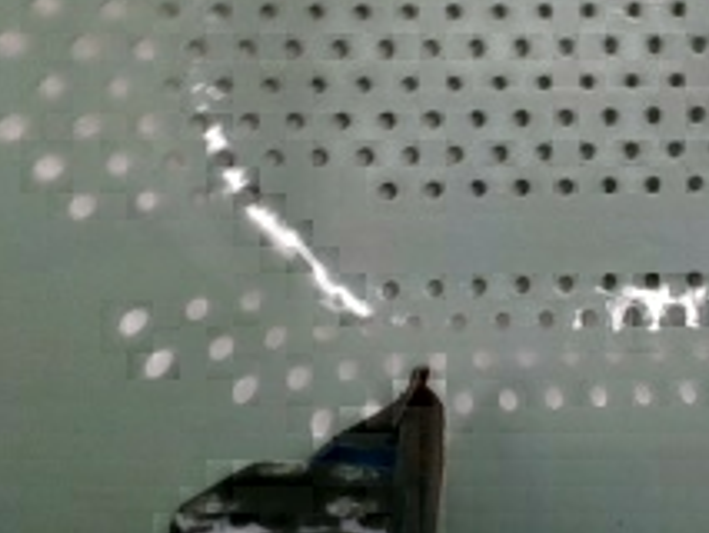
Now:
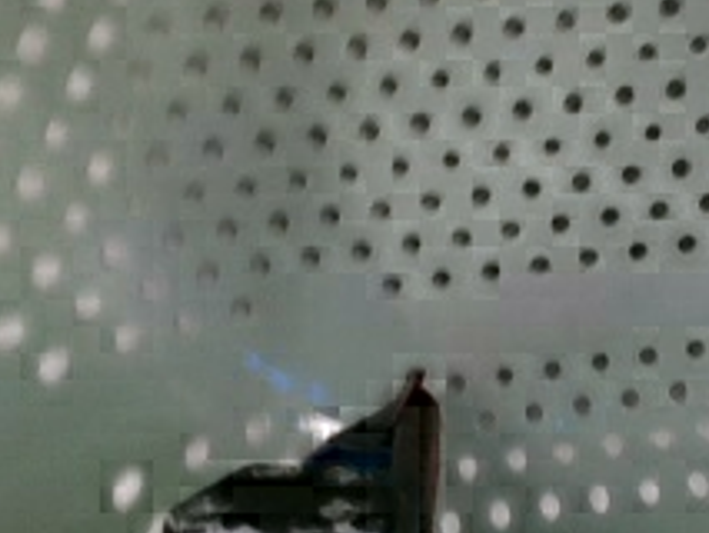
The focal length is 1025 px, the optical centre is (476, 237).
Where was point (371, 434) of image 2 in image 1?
on the gripper
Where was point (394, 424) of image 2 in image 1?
on the gripper
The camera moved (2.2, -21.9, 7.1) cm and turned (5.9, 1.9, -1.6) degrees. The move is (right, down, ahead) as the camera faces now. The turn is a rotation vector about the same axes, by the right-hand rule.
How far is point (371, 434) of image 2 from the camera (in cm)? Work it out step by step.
Same point in image 1: it moves with the camera, so can't triangulate
Depth ≈ 13.8 cm
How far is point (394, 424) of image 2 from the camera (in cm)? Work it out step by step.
Same point in image 1: it moves with the camera, so can't triangulate
Depth ≈ 13.9 cm
